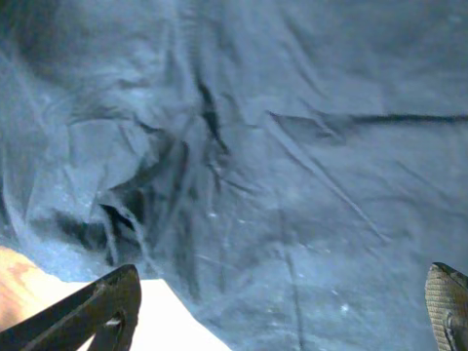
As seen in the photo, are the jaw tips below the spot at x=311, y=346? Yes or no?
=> No
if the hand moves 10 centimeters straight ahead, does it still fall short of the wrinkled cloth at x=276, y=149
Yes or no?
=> Yes
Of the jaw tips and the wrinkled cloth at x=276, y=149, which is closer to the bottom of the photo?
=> The jaw tips
